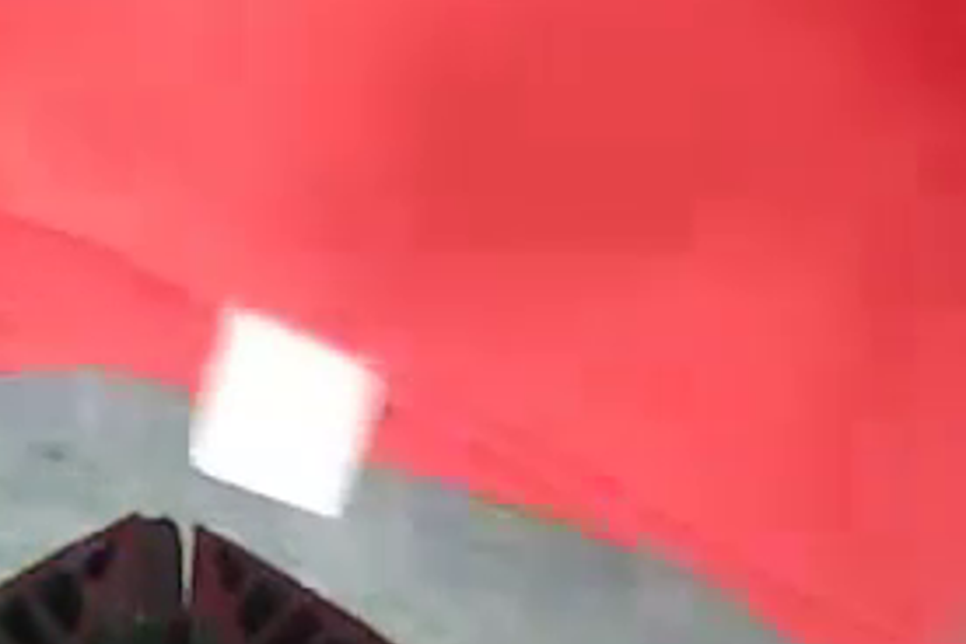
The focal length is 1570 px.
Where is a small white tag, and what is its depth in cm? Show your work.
Location: (281, 404)
Opposite edges: (257, 490), (310, 338)
Apparent size = √((310 − 257)² + (490 − 338)²) = 161 px
Physical size ≈ 1.8 cm
Distance from the camera = focal length × physical size / apparent size = 1570 × 1.8 / 161 = 17.6 cm
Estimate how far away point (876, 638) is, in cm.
19.1
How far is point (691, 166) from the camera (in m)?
0.169
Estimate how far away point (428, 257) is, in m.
0.166
